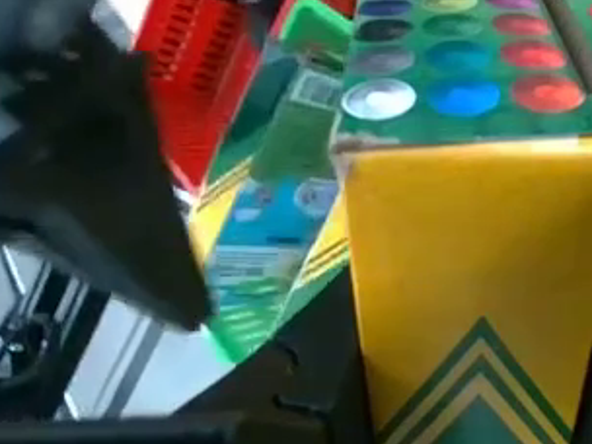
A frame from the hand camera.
Prompt: How far away does the yellow-and-green crayon box at (x=478, y=281) sit from the point where this was shot? Tell me briefly.
Response: Looks like 2.5 inches.

Prompt: Estimate how far from the lens the spot at pixel (x=197, y=111) is. Tell me briefly.
Response: About 16.0 inches.

Prompt: From the yellow-and-green crayon box at (x=478, y=281), how far is the spot at pixel (x=67, y=110)? Tell me briefly.
Response: Around 5.0 inches.

Prompt: The spot at pixel (x=160, y=53) or the spot at pixel (x=497, y=326), farther from camera? Tell me briefly.
Response: The spot at pixel (x=160, y=53), by depth.

Prompt: What's the range from the camera to the spot at pixel (x=4, y=347)? Tell me briefly.
Response: About 20.1 inches.

Prompt: Give me the depth of the spot at pixel (x=347, y=355). Tell me briefly.
Response: Depth: 2.9 inches.

